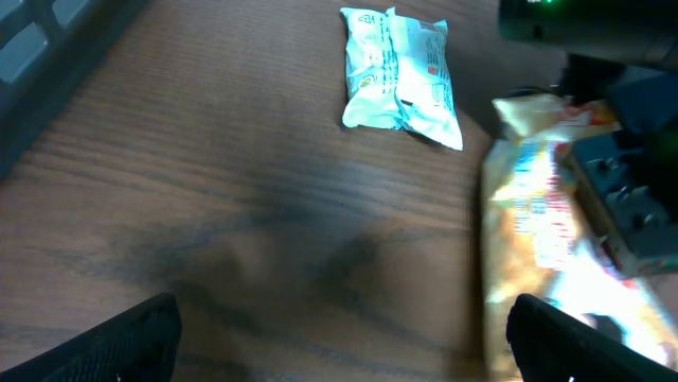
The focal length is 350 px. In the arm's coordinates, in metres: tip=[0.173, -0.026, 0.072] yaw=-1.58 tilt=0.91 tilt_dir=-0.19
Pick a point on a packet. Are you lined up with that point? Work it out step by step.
Packet: at (398, 84)
Spot straight below the gripper: (297, 329)
Offset right in the image: about 0.056 m
Offset up in the image: about 0.154 m
Image right, in the arm's axes = (cos(yaw), sin(yaw)) = (cos(-1.58), sin(-1.58)) = (-0.009, -1.000)
Image up, in the arm's axes = (-sin(yaw), cos(yaw)) = (1.000, -0.009)
Move = offset right * image right + offset up * image up = 0.056 * (-0.009, -1.000) + 0.154 * (1.000, -0.009) = (0.153, -0.057) m
New position = tip + move = (0.173, -0.026) + (0.153, -0.057) = (0.326, -0.083) m
Distance to move = sqrt(0.153^2 + (-0.057)^2) = 0.163 m
Lined up (within 0.02 m)? 0.163 >= 0.02, so no
